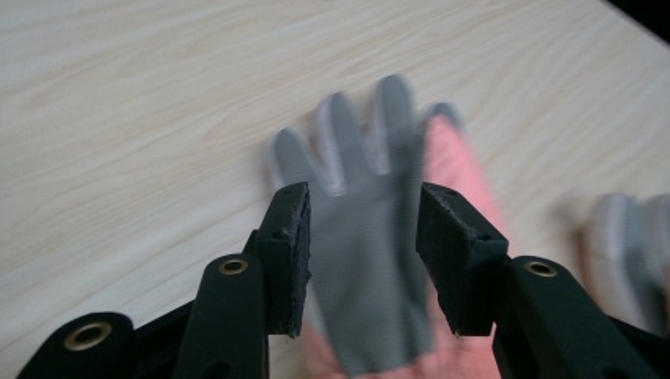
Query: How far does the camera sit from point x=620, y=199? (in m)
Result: 0.192 m
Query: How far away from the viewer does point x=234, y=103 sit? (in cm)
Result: 21.4 cm
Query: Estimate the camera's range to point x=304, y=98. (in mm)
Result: 223 mm
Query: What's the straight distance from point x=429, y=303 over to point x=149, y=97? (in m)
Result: 0.198 m
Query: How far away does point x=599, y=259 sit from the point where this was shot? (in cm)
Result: 18.6 cm
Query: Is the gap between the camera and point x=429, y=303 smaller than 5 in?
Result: no
